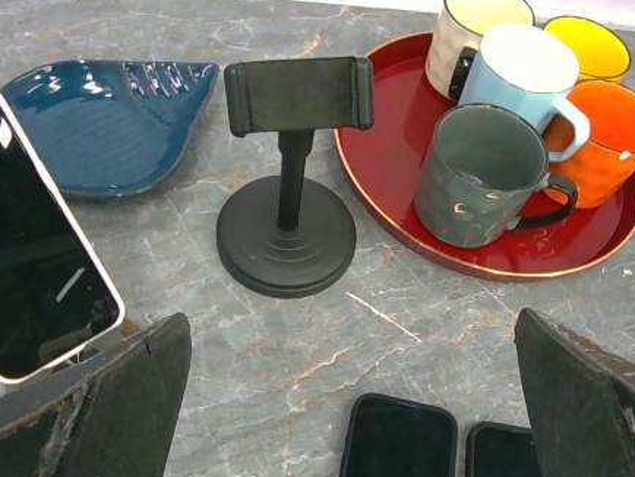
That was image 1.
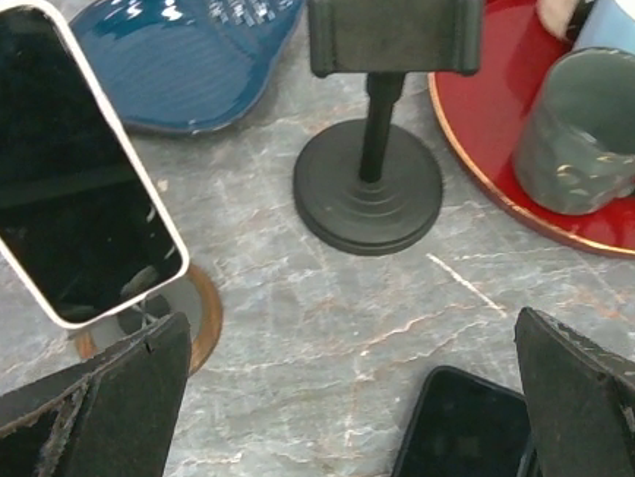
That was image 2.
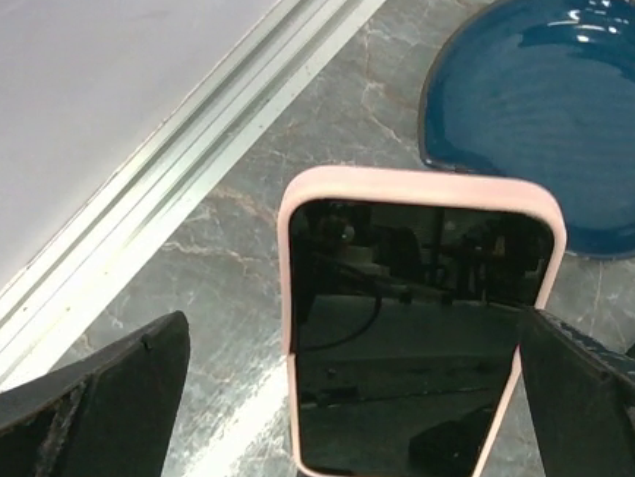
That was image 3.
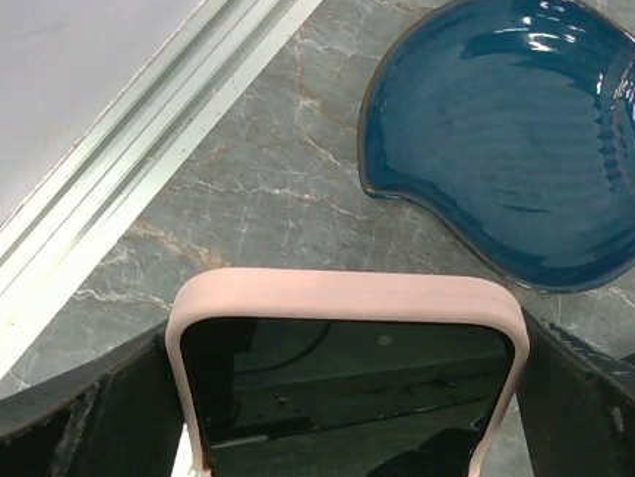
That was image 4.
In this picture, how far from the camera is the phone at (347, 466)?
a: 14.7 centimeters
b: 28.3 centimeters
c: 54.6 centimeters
a

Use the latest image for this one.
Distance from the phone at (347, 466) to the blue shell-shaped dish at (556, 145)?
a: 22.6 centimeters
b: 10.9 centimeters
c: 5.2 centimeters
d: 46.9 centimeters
a

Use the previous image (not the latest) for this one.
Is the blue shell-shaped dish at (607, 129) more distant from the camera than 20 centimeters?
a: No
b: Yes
b

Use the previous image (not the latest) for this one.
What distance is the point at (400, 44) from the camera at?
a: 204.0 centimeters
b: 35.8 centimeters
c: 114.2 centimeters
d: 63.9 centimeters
b

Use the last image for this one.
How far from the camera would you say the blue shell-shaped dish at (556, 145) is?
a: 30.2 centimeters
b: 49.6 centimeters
a

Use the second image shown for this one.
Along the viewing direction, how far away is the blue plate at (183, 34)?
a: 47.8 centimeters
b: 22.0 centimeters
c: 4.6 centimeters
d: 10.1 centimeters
a

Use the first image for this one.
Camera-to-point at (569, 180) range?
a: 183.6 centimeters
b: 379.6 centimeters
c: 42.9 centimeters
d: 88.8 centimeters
c

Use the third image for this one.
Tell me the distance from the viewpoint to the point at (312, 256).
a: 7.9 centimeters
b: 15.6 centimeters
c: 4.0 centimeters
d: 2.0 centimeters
b

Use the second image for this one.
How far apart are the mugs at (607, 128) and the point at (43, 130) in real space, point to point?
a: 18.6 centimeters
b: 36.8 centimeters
b

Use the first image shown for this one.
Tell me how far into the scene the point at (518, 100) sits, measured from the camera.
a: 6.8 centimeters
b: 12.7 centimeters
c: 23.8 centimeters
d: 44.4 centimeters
d

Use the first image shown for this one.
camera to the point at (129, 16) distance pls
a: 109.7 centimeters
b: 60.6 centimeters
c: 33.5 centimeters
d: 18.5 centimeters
b

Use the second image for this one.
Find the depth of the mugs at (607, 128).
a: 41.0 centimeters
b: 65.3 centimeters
a

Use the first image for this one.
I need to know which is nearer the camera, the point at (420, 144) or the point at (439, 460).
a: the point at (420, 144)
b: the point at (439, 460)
b

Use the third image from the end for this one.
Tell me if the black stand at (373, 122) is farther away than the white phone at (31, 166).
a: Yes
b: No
a

